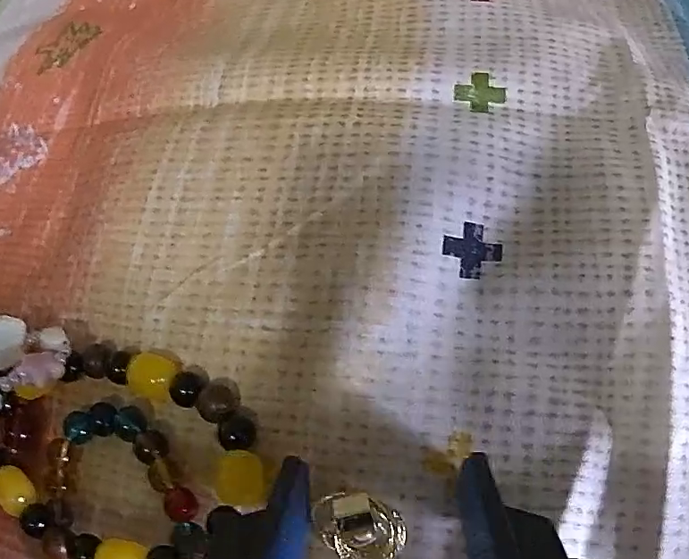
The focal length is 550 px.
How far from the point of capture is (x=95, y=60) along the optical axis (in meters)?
0.216

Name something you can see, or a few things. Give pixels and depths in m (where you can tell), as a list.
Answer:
- gold charm [362, 532]: 0.113 m
- bracelets [83, 447]

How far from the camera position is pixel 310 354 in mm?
136

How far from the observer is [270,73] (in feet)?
0.604

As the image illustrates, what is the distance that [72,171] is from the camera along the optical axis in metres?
0.185

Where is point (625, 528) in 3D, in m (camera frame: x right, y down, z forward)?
(0.063, 0.056, 0.104)

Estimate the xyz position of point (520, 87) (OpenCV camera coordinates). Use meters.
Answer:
(0.055, -0.063, 0.163)

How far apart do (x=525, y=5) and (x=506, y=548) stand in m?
0.188

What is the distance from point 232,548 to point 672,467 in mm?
100

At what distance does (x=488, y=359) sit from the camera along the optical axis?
12.7 centimetres

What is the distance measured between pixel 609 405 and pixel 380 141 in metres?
0.098

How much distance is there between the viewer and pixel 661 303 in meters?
0.124

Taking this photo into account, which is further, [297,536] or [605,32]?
[605,32]

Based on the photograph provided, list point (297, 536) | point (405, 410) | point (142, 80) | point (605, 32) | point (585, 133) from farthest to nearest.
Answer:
point (142, 80) > point (605, 32) > point (585, 133) > point (405, 410) > point (297, 536)

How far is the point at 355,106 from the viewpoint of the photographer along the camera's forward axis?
0.170 m

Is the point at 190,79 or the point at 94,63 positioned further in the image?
the point at 94,63

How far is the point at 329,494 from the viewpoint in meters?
0.119

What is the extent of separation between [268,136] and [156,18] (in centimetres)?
10.9
